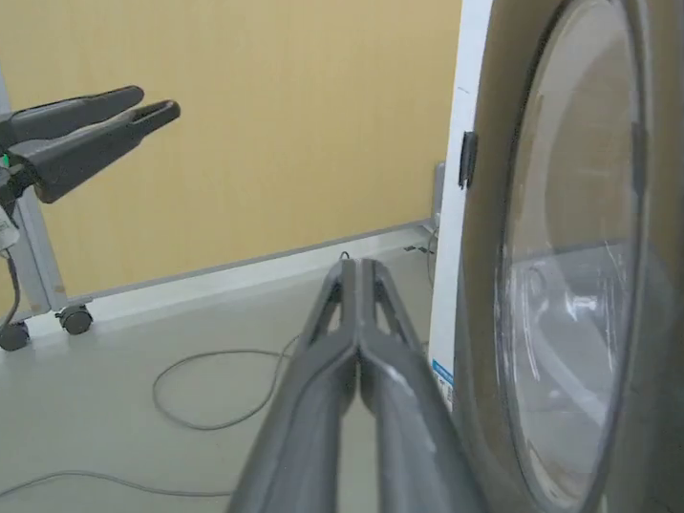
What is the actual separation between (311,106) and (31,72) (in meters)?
0.534

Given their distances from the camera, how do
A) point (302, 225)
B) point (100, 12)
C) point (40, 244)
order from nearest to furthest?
point (100, 12) → point (40, 244) → point (302, 225)

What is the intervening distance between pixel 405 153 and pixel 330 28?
1.249 feet

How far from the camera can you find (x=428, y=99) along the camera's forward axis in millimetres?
1202

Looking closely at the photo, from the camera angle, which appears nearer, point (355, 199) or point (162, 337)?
point (162, 337)

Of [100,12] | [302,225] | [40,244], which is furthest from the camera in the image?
[302,225]

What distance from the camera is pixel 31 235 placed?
902 millimetres

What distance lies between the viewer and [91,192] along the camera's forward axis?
0.924 metres

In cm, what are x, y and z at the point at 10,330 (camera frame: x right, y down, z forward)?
(-67.2, 14.9, 94.4)

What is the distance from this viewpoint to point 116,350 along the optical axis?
0.956 metres

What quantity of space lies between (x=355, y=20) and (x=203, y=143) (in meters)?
0.427

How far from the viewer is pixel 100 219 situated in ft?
3.102

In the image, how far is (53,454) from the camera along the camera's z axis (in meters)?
0.723

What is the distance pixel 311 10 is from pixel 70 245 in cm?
68.7

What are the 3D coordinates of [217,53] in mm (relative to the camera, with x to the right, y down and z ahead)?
(-246, -397, 912)

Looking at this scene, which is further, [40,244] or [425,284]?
[425,284]

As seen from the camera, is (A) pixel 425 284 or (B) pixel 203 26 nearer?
(B) pixel 203 26

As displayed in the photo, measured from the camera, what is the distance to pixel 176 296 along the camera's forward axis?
3.589ft

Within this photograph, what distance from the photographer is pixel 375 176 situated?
1223mm

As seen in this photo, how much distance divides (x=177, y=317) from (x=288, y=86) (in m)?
0.572

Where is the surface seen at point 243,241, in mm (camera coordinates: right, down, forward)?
(-237, -36, 1119)

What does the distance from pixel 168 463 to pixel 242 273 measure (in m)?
0.517

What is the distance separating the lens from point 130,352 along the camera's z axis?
0.950 m
